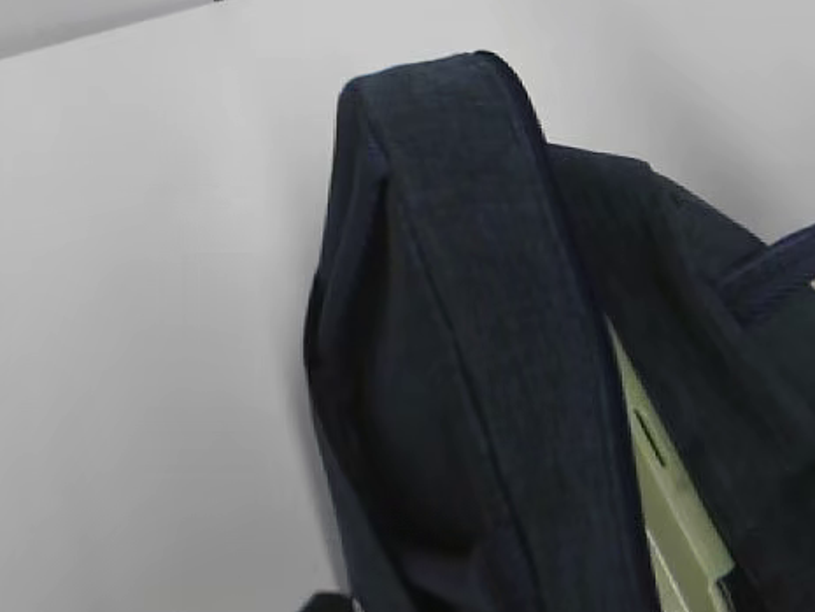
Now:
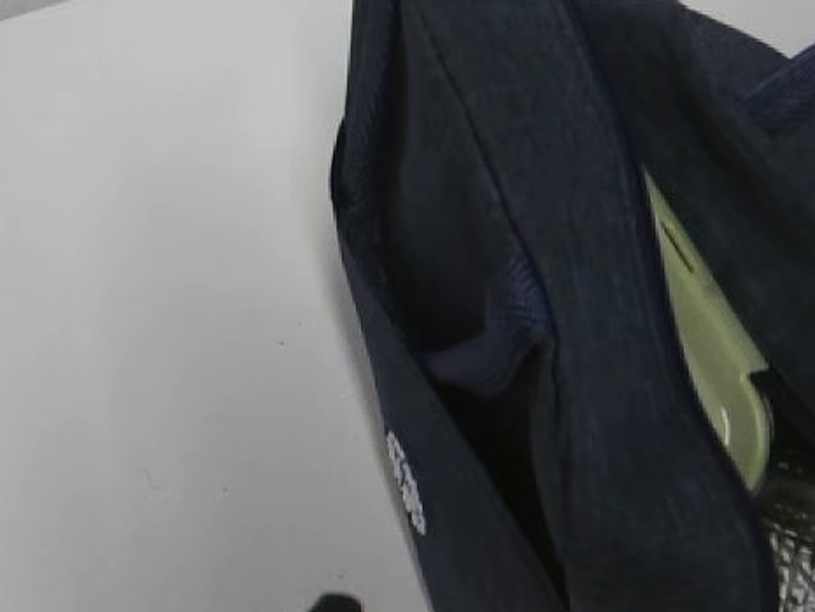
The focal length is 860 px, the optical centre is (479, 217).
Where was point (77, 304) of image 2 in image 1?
[27, 407]
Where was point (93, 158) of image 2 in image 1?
[44, 240]
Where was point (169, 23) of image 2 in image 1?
[126, 88]
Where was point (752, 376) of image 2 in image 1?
[719, 581]
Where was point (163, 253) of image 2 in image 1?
[118, 351]
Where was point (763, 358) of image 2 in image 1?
[729, 556]
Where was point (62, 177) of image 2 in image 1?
[11, 262]
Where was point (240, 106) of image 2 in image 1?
[201, 186]
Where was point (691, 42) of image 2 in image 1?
[670, 224]
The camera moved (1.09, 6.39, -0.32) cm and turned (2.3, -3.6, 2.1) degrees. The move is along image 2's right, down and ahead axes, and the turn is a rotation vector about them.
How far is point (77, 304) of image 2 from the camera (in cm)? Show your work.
Match in image 1: (27, 407)
Lens distortion: small
Corrected for the turn = (27, 407) rotated by (-2.3, 3.6, -2.1) degrees = (97, 452)
Disparity in y = 452 - 304 = 148 px
Pixels from centre = 452 - 217 = 235 px
Depth = (focal length × move down - pixels from centre × move ahead) / disparity = (860 × 6.39 - 235 × (-0.32)) / 148 = (5495.4 - (-75.2)) / 148 = 5570.6 / 148 = 37.6 cm
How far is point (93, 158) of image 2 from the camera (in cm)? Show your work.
Match in image 1: (44, 240)
Lens distortion: small
Corrected for the turn = (44, 240) rotated by (-2.3, 3.6, -2.1) degrees = (111, 288)
Disparity in y = 288 - 158 = 130 px
Pixels from centre = 288 - 217 = 71 px
Depth = (focal length × move down - pixels from centre × move ahead) / disparity = (860 × 6.39 - 71 × (-0.32)) / 130 = (5495.4 - (-22.72)) / 130 = 5518.12 / 130 = 42.4 cm
